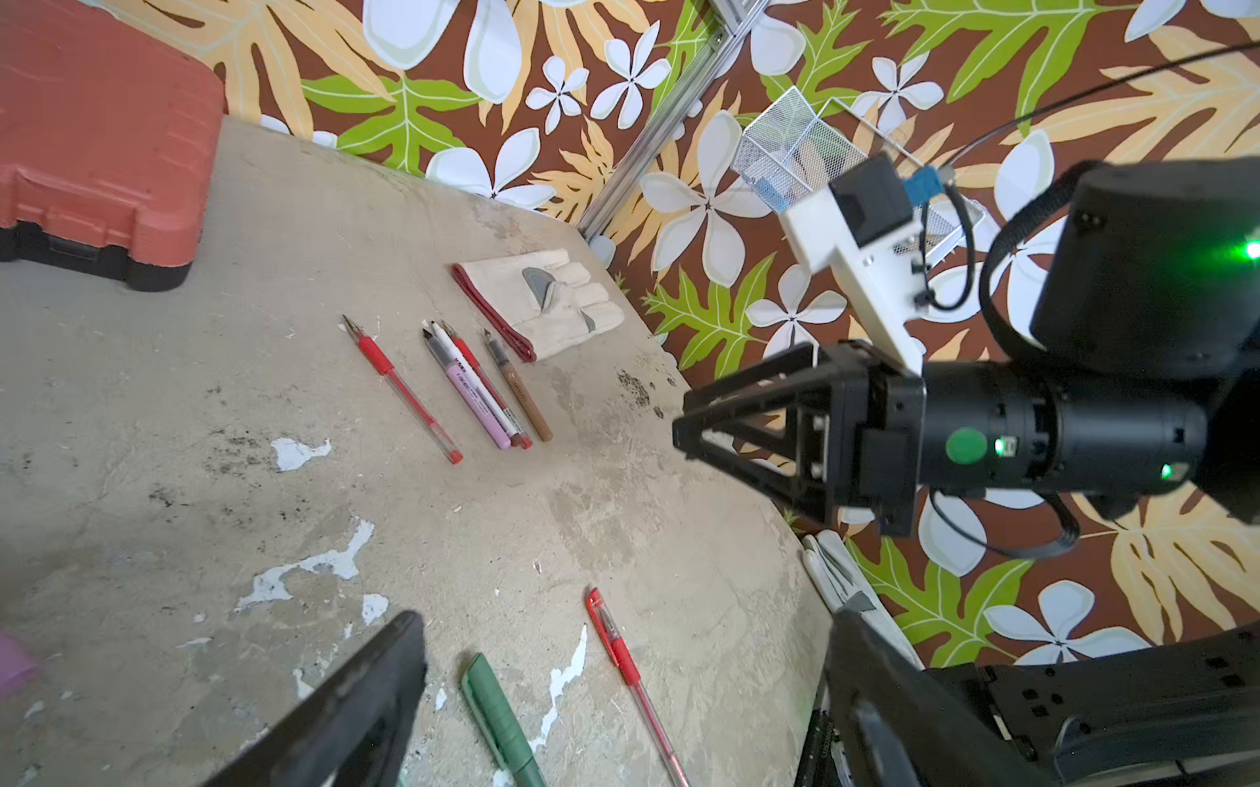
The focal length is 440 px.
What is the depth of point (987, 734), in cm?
6.4
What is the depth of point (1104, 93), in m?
0.483
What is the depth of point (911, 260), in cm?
19.6
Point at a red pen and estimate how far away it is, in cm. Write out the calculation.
Location: (382, 364)
Edges: (342, 315), (460, 460)
Apparent span = √((460 - 342)² + (460 - 315)²) = 187 px
Real span ≈ 13.8 cm
Distance from the camera = focal length · real span / apparent span = 440 · 13.8 / 187 = 32.5 cm
